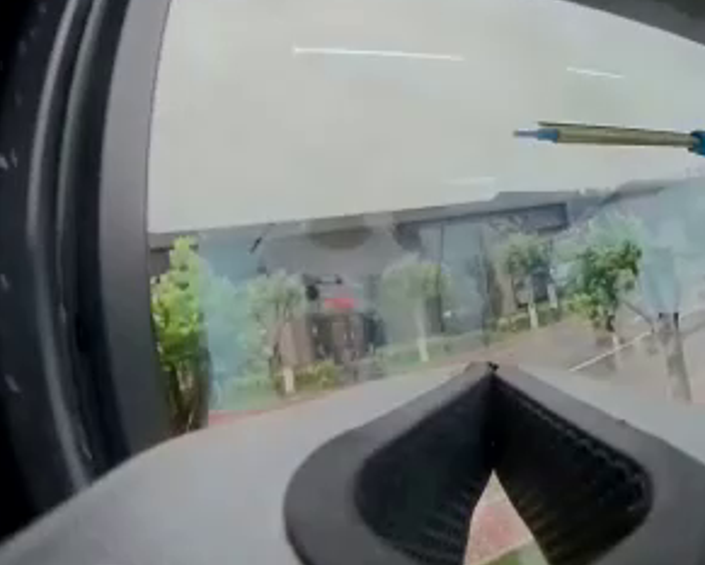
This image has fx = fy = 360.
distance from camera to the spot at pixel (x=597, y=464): 2.5 inches.
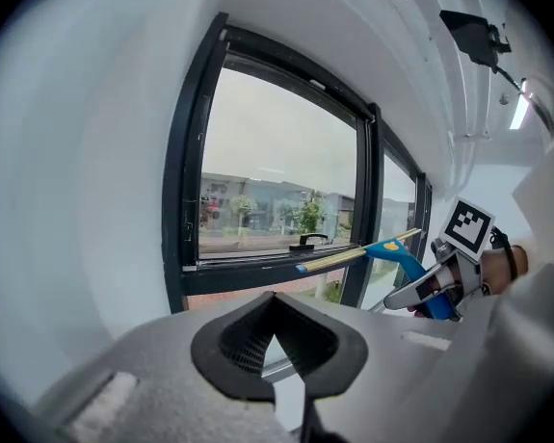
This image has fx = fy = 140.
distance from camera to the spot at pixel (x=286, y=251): 21.5 inches.
